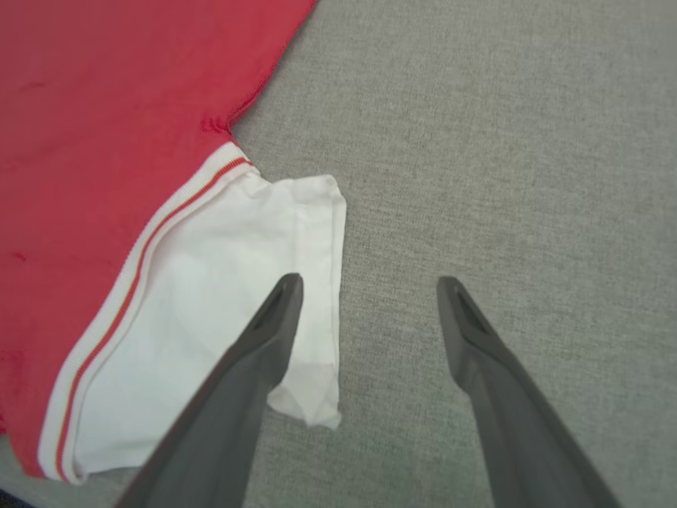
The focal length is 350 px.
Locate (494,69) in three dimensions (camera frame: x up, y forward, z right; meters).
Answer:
(0.096, 0.175, 0.081)

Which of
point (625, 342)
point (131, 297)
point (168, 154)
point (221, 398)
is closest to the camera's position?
point (221, 398)

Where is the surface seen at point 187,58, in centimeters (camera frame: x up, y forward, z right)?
(11.3, 20.2, -8.7)

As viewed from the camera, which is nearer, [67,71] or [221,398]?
[221,398]

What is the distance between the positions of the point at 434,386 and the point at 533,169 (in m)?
0.10

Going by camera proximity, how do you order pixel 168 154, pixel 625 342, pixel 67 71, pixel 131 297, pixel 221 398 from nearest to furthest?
pixel 221 398
pixel 625 342
pixel 131 297
pixel 168 154
pixel 67 71

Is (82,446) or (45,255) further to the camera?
(45,255)

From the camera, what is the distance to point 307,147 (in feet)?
0.56

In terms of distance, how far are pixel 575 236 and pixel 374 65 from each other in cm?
13.2

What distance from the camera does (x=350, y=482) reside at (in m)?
0.13

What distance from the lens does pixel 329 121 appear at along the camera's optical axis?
17.5 centimetres

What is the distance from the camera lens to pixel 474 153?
15.9cm

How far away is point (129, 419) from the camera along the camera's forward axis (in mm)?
143

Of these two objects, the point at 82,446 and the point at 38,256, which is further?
the point at 38,256

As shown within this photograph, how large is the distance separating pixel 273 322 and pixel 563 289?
0.12 m

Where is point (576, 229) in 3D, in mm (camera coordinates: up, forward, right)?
(10, 142, 101)

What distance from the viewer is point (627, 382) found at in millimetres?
123

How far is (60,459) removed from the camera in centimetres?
14.0

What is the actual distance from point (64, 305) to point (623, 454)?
0.24 meters

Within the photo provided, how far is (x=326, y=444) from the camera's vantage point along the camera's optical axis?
0.14 meters

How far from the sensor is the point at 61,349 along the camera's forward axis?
15.4cm

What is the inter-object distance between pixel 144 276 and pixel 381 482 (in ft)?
0.43

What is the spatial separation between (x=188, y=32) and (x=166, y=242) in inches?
5.45
